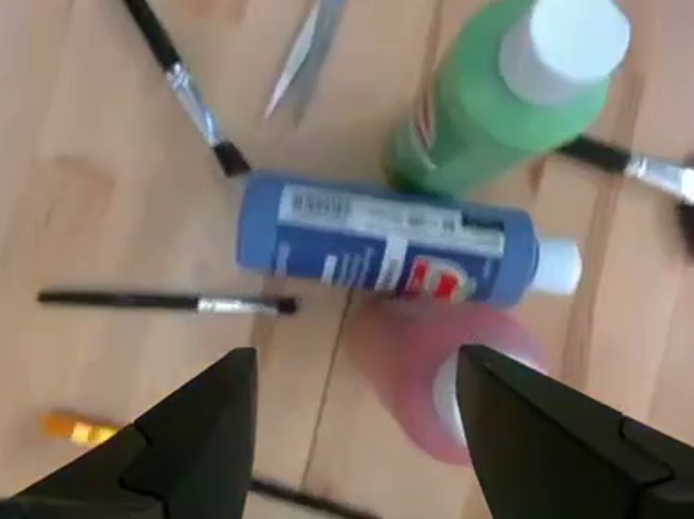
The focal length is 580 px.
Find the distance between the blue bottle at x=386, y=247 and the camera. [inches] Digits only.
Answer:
10.3
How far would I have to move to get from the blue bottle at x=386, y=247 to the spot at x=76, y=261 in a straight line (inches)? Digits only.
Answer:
6.3
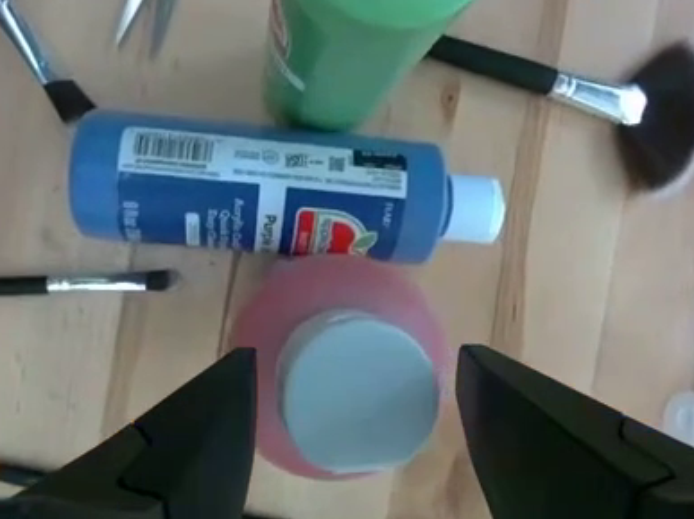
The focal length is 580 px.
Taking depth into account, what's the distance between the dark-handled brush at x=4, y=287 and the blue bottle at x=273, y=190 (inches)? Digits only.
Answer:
4.9
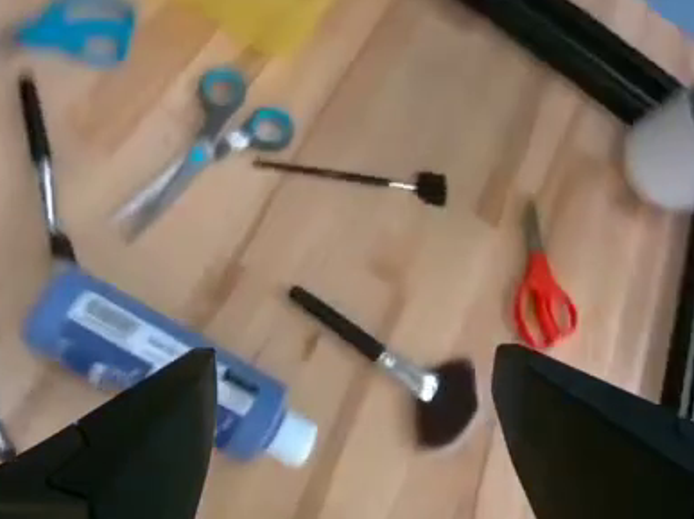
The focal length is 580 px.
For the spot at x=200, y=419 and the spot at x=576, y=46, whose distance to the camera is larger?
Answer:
spot at x=576, y=46
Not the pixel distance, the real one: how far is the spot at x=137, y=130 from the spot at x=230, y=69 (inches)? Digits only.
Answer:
3.5
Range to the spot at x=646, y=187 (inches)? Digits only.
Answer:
21.3
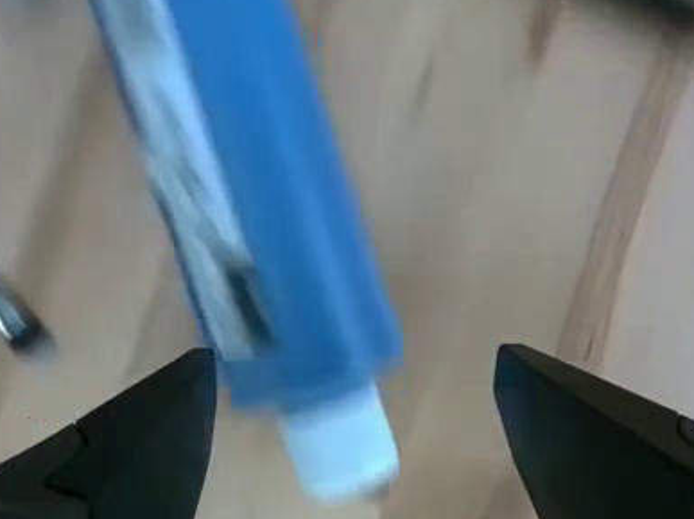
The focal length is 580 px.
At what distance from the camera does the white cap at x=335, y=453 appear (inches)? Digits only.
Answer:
5.5
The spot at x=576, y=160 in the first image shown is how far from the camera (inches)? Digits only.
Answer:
12.7
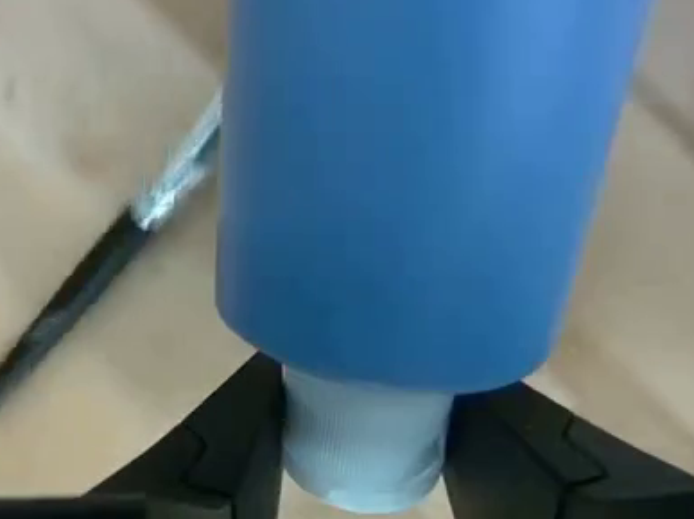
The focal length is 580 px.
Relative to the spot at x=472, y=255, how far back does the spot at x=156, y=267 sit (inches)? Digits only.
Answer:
2.4
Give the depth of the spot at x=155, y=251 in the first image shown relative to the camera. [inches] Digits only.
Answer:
11.8
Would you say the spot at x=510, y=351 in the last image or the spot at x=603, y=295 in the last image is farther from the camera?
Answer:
spot at x=603, y=295 in the last image
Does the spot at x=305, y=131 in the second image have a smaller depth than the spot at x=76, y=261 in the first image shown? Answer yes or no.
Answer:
yes
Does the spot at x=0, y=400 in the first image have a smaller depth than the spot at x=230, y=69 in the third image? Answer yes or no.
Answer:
yes
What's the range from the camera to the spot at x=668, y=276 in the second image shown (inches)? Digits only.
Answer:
11.3
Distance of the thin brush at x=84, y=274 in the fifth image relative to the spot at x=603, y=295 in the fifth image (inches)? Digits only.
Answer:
4.2
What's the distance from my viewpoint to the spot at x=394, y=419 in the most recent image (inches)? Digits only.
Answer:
3.3
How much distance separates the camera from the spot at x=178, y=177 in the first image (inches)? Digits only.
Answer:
11.9
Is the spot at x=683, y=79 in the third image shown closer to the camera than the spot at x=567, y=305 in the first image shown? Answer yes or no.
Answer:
no
